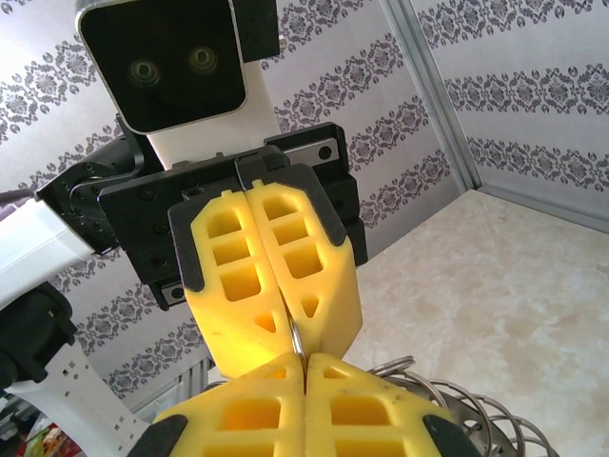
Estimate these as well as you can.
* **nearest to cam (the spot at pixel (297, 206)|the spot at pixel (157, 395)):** The spot at pixel (297, 206)
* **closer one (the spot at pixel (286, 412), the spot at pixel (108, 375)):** The spot at pixel (286, 412)
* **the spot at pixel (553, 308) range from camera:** 19.6 inches
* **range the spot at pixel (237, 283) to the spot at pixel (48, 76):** 27.4 inches
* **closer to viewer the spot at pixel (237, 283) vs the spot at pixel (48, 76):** The spot at pixel (237, 283)
